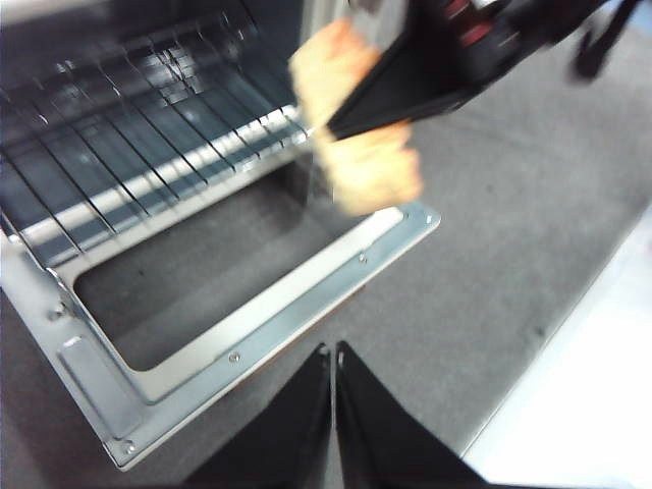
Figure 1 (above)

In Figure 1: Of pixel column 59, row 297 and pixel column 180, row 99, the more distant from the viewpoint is pixel column 180, row 99.
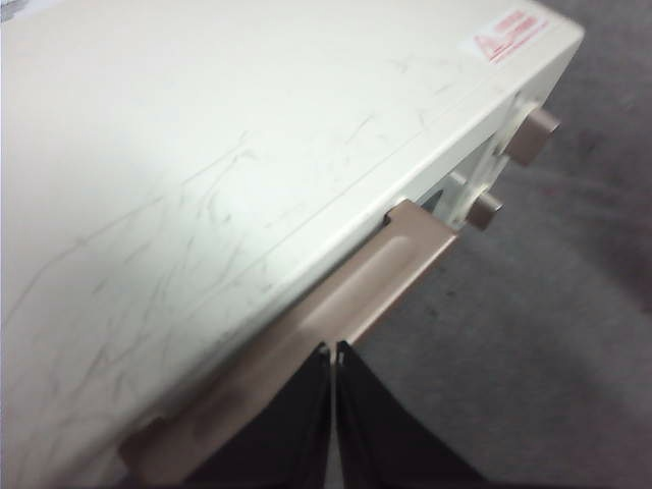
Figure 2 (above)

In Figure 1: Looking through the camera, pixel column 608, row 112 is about 0.610 m away.
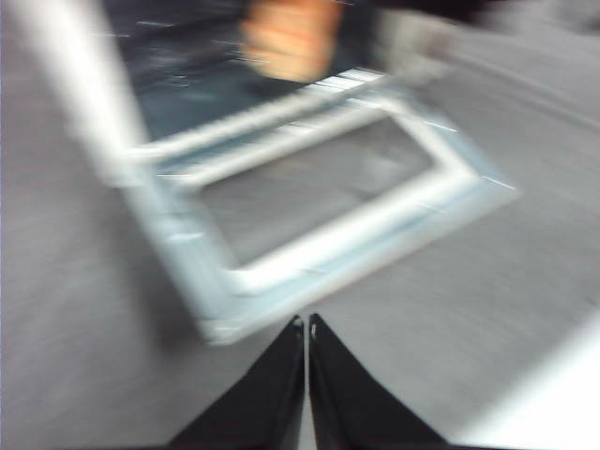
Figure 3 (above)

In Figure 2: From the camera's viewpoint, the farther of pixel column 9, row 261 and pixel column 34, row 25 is pixel column 34, row 25.
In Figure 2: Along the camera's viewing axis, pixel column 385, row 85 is 0.204 m out.
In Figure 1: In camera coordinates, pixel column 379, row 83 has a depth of 0.210 m.
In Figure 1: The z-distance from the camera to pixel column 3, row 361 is 0.308 m.
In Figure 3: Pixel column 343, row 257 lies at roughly 0.322 m from the camera.
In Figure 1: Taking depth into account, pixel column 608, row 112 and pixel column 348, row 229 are 0.425 m apart.
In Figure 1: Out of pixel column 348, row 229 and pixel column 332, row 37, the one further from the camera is pixel column 348, row 229.
